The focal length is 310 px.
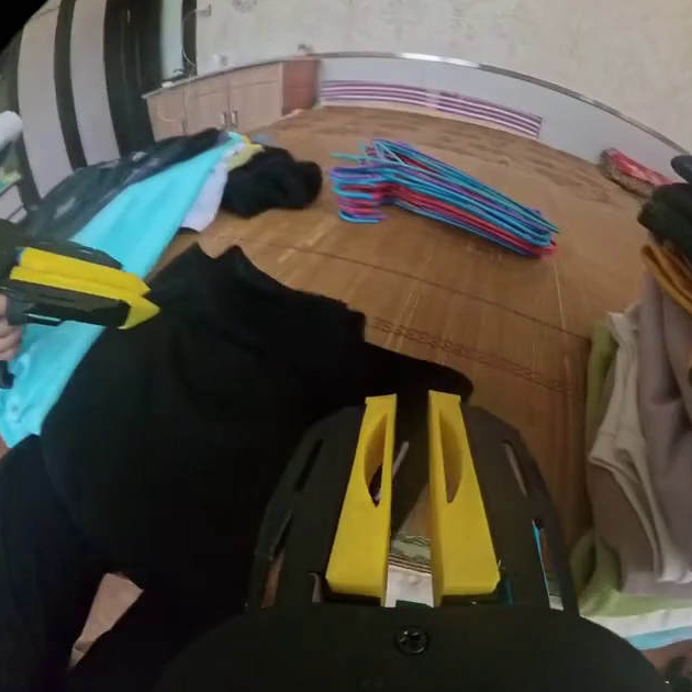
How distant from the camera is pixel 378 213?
0.492 m

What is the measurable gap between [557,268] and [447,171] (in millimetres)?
269

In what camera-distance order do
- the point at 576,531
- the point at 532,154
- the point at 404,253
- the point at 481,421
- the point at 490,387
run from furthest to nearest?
1. the point at 532,154
2. the point at 404,253
3. the point at 490,387
4. the point at 576,531
5. the point at 481,421

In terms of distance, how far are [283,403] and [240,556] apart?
121 mm

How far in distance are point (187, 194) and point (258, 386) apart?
421mm

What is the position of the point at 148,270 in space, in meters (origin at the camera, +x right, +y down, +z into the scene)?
(-0.292, -0.118, 0.415)

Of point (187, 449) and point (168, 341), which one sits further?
point (168, 341)

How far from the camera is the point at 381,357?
0.280m

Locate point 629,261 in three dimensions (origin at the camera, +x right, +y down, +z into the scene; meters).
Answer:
(0.613, -0.225, 0.494)

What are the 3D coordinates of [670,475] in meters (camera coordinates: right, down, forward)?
(0.215, 0.078, 0.117)

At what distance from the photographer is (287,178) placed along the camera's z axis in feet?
1.673

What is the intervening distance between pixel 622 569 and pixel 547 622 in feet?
0.626

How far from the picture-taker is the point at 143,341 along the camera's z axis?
28.8 centimetres

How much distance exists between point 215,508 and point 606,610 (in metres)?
0.298

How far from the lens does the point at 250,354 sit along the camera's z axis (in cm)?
28.3

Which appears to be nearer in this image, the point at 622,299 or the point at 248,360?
the point at 248,360

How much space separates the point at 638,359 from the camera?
0.199 metres

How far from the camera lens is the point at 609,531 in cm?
13.9

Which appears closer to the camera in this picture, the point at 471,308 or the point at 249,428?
the point at 249,428

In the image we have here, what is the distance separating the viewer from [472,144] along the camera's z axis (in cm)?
105.7

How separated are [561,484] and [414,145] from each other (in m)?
1.110

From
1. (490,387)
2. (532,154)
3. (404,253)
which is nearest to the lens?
(490,387)

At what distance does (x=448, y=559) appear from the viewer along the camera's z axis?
0.176 feet
